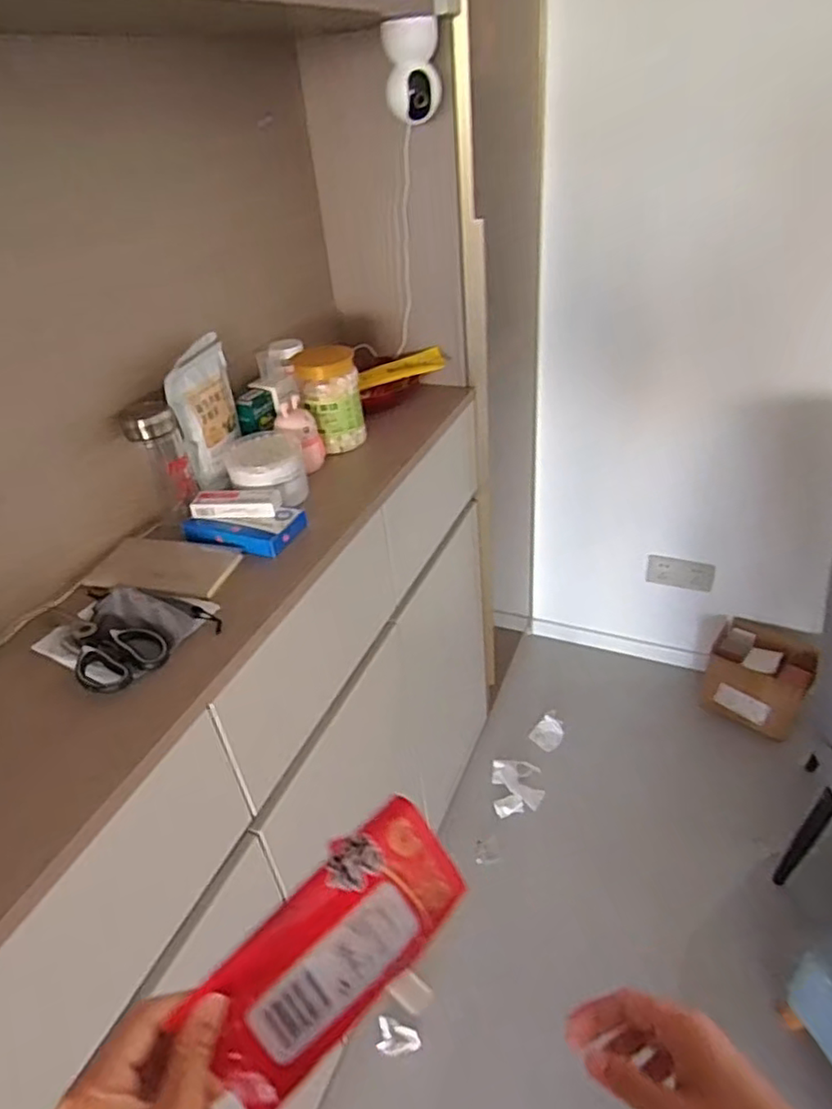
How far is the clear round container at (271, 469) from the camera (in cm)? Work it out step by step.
Edge pixels: (225, 468), (305, 468)
Actual size ≈ 11.5 cm
Size in pixels = 305 - 225 = 80 px
Focal length ≈ 650 px
Depth = focal length × actual size / size in pixels = 650 × 11.5 / 80 = 93.4 cm
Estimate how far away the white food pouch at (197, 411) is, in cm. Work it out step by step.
Edge pixels: (192, 343), (222, 487)
Actual size ≈ 20.8 cm
Size in pixels = √((222 - 192)² + (487 - 343)²) = 147 px
Depth = focal length × actual size / size in pixels = 650 × 20.8 / 147 = 92.0 cm
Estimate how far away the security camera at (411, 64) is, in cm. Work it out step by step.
Edge pixels: (408, 17), (415, 126)
Actual size ≈ 15.2 cm
Size in pixels = √((415 - 408)² + (126 - 17)²) = 109 px
Depth = focal length × actual size / size in pixels = 650 × 15.2 / 109 = 90.6 cm
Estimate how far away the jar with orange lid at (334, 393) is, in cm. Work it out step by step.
Edge pixels: (318, 345), (342, 454)
Actual size ≈ 17.7 cm
Size in pixels = √((342 - 318)² + (454 - 345)²) = 112 px
Depth = focal length × actual size / size in pixels = 650 × 17.7 / 112 = 102.7 cm
